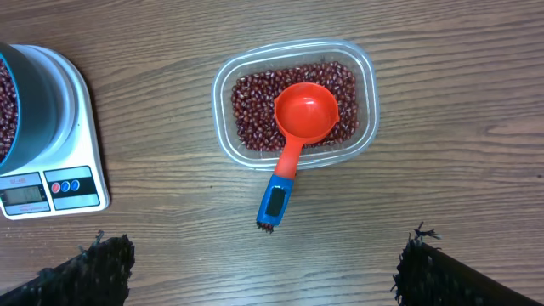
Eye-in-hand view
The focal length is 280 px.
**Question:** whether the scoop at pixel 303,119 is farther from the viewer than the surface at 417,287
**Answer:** Yes.

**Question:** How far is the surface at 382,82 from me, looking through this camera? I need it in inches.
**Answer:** 12.8 in.

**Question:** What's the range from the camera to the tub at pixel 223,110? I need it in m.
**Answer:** 0.276 m.

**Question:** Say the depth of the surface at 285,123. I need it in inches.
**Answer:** 11.0 in.

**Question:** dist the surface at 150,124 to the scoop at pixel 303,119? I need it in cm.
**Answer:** 20.5 cm.

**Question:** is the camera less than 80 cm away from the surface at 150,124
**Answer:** Yes.

